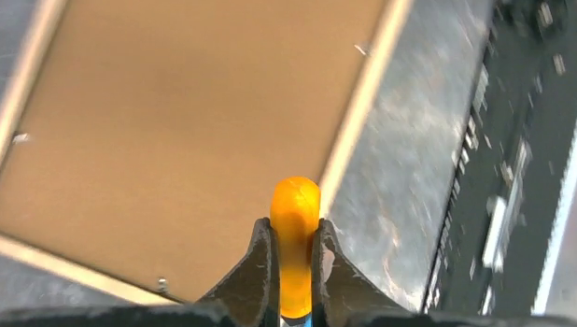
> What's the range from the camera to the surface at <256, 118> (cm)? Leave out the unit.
41.5
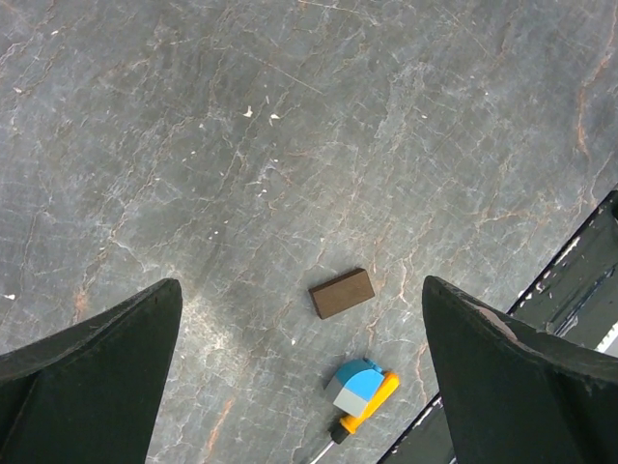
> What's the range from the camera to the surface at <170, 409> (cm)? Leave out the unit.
39.3
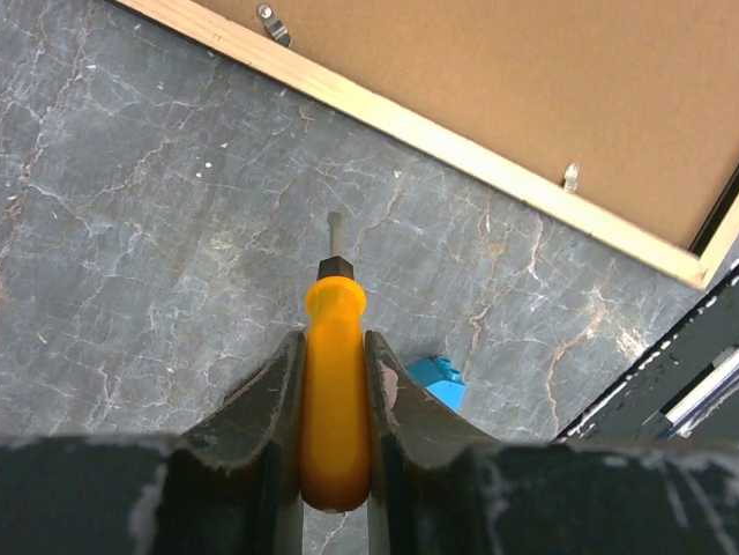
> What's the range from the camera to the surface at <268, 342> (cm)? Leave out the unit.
29.6
